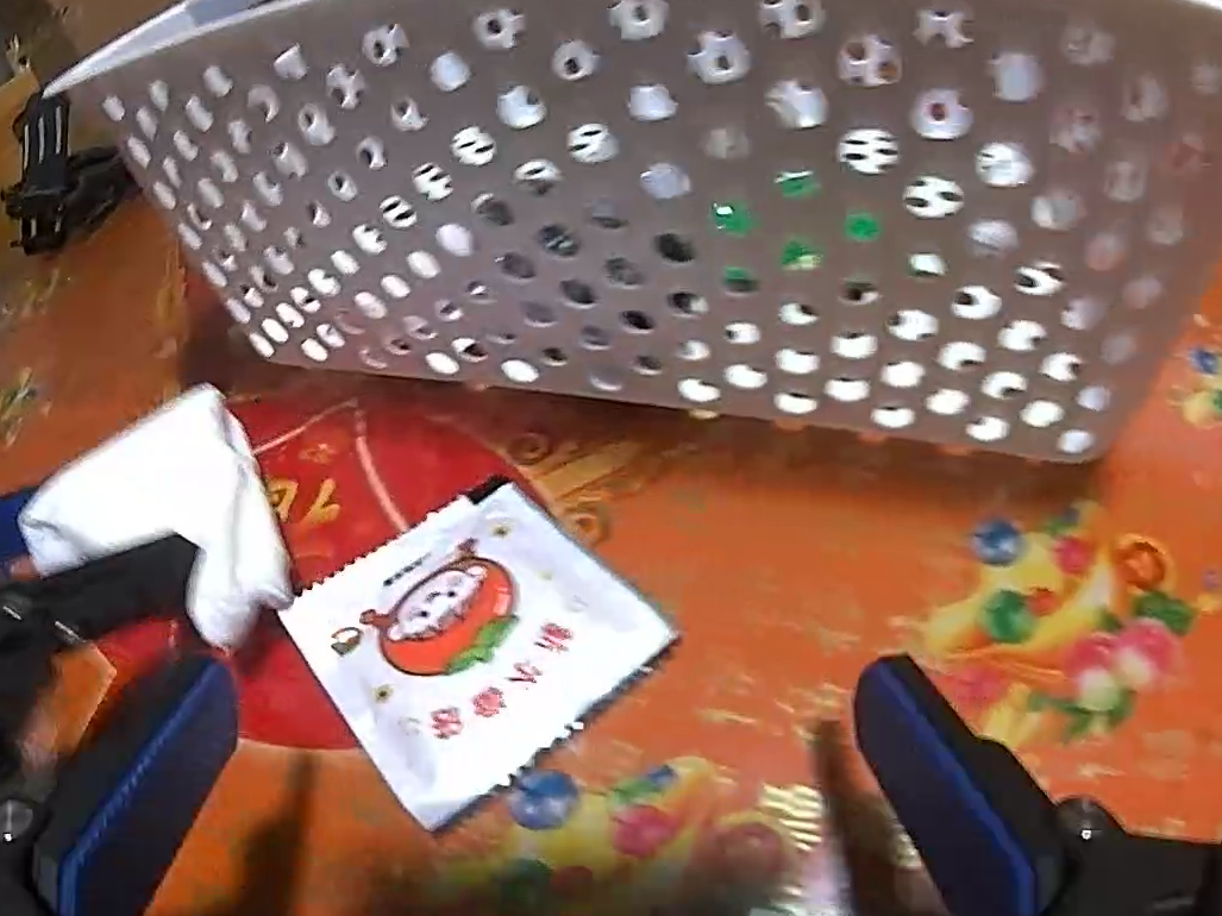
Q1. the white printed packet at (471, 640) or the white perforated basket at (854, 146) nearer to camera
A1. The white perforated basket.

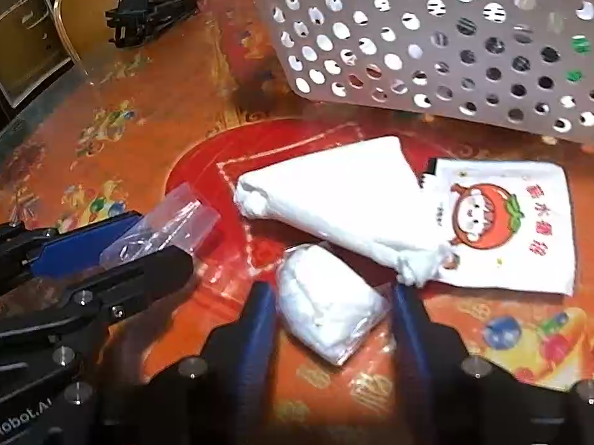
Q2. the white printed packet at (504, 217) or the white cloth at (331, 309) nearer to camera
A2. The white cloth.

